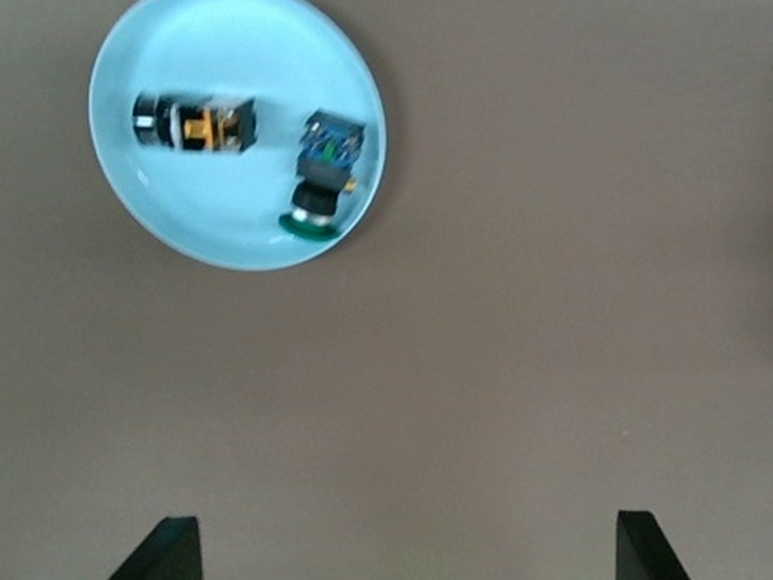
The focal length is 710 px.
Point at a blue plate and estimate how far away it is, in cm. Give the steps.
Position in the image: (207, 35)
Endpoints: (89, 123), (383, 123)
Size in pixels = 383 - 89 = 294 px
True size ~ 18.2 cm
Distance = focal length * true size / size in pixels = 710 * 18.2 / 294 = 44.0 cm
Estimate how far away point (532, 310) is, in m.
0.505
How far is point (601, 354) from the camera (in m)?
0.518
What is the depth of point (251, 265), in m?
0.474
